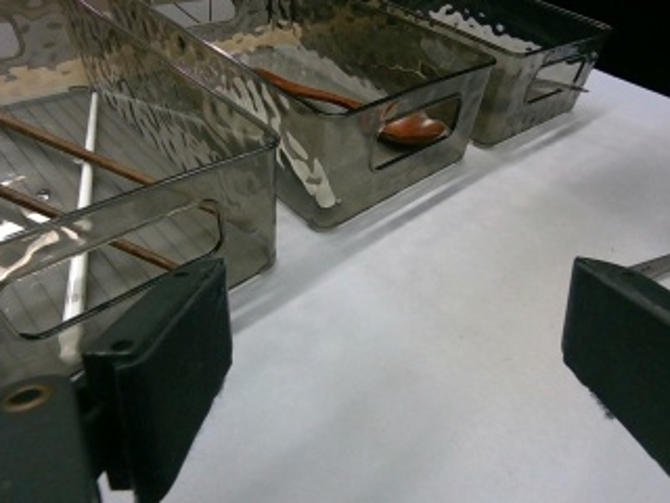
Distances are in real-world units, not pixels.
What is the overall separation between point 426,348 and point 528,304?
2.72 inches

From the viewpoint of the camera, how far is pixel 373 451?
18.1 cm

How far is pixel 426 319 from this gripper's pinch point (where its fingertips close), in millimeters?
125

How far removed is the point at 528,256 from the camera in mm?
272

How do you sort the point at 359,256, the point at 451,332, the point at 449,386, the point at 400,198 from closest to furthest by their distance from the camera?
the point at 449,386
the point at 451,332
the point at 359,256
the point at 400,198

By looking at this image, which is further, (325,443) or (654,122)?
(654,122)

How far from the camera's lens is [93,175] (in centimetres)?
28.9

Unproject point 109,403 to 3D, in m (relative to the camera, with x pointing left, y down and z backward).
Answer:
(0.032, 0.022, -0.067)

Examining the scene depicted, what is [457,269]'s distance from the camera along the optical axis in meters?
0.26

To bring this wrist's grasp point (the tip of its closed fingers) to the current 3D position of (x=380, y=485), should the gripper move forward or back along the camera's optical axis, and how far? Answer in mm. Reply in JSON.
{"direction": "forward", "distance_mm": 59}

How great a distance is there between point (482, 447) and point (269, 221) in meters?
0.14

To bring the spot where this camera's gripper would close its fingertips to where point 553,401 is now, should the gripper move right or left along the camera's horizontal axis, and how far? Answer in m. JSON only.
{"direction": "right", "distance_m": 0.084}

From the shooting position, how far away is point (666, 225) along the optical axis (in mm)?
306

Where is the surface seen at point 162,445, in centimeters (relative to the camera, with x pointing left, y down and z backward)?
(2.6, 2.9, -7.0)

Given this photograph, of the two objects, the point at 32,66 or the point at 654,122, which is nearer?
the point at 32,66

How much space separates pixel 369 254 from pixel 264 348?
0.279 feet

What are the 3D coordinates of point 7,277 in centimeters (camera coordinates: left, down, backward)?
(10.4, 0.8, -15.1)

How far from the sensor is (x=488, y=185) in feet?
1.06

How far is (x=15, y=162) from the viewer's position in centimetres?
29.7

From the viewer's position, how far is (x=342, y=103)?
14.49 inches

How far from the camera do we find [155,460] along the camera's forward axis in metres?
0.07

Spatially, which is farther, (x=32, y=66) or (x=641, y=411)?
(x=32, y=66)

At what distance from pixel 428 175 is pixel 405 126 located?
0.137 ft

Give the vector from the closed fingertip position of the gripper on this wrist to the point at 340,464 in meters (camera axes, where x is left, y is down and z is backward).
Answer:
(0.014, 0.075, -0.064)

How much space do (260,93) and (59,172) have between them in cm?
14.4

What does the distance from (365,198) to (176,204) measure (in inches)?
5.11

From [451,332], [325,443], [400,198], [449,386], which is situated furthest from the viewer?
[400,198]
